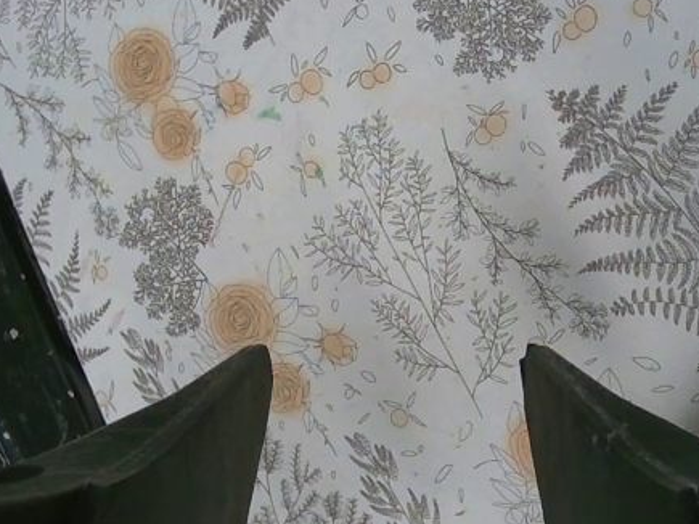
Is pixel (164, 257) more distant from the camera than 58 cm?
no
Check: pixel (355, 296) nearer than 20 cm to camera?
no
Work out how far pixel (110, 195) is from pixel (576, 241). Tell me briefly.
Best guess: 25.1 cm.
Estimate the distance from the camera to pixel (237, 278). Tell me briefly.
33.9 cm from the camera.
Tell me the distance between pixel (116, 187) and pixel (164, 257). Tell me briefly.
Close to 4.9 cm.
